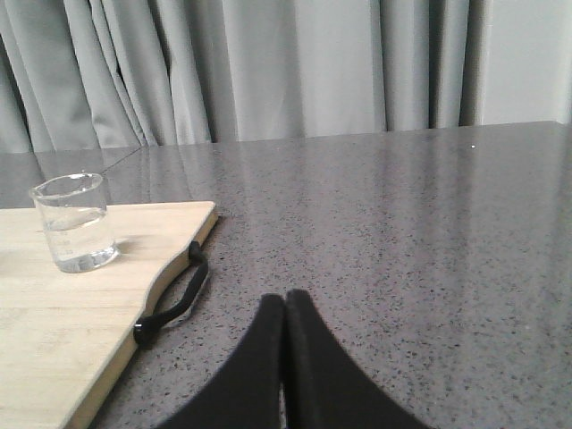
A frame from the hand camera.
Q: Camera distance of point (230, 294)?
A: about 30.4 centimeters
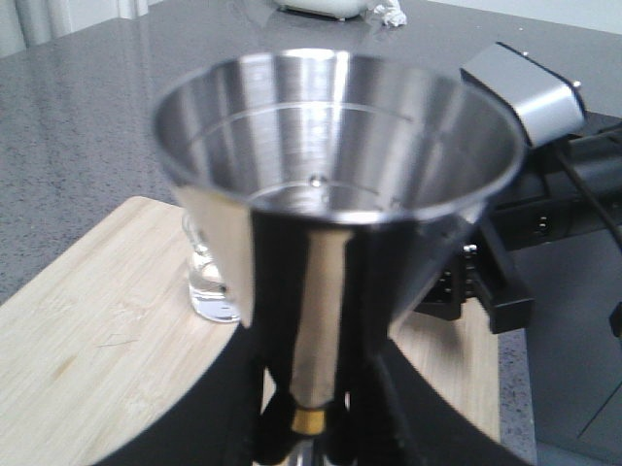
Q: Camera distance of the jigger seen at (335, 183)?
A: about 10.9 centimeters
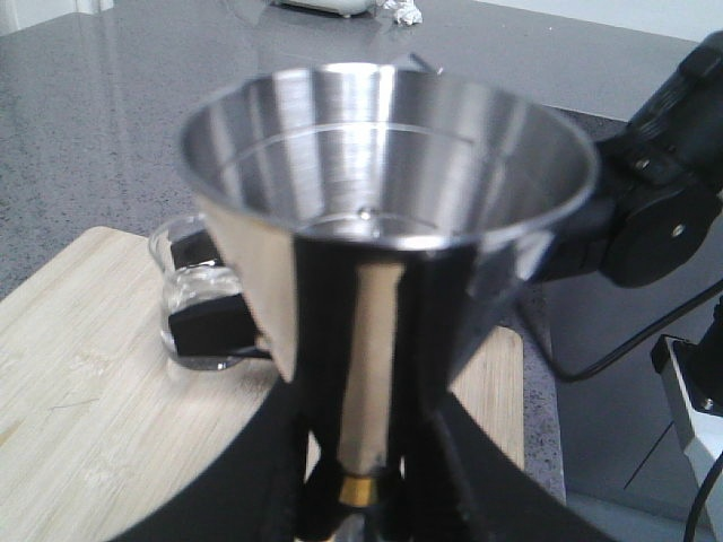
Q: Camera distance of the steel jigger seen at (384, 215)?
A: about 11.1 centimeters
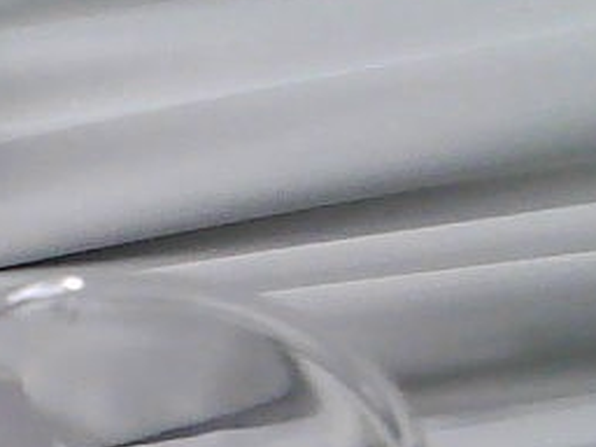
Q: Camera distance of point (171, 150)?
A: about 71.2 centimeters
